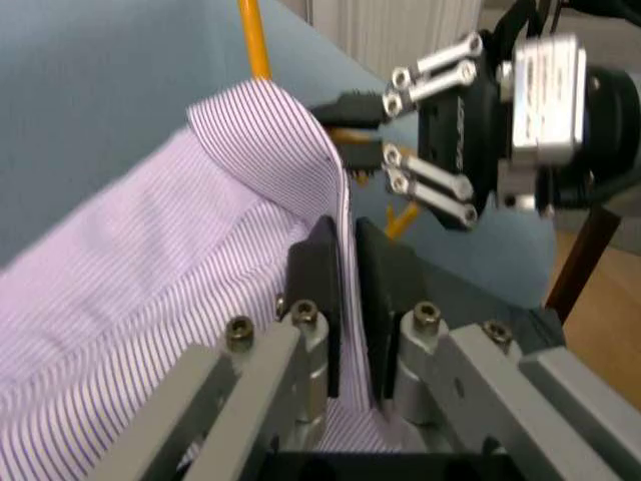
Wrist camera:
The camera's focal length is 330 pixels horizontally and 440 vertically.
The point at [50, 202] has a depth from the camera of 16.7 inches.
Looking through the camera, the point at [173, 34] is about 20.4 inches away.
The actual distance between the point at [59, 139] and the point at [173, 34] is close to 8.2 inches.
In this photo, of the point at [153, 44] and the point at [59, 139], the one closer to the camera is the point at [59, 139].
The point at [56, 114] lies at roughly 16.1 inches from the camera.
